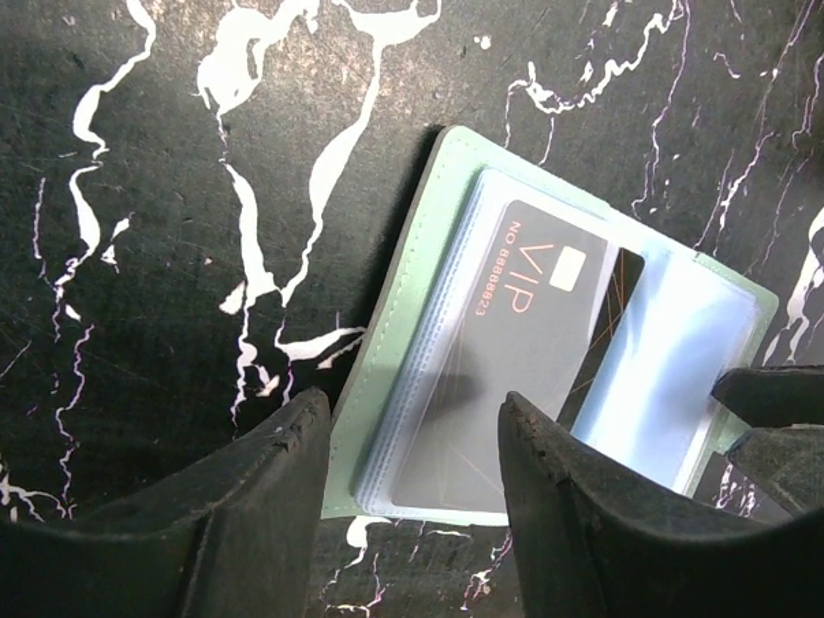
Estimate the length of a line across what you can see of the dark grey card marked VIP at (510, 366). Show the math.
True size ≈ 8.7 cm
Edges: (451, 508), (570, 222)
Apparent size = √((570 − 451)² + (508 − 222)²) = 310 px
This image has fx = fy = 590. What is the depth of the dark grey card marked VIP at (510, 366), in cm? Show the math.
Distance = focal length × true size / apparent size = 590 × 8.7 / 310 = 16.6 cm
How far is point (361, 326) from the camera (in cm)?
14.8
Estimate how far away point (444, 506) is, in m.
0.170
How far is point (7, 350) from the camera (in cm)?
11.6
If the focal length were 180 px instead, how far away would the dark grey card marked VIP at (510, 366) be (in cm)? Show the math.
Distance = focal length × true size / apparent size = 180 × 8.7 / 310 = 5.1 cm
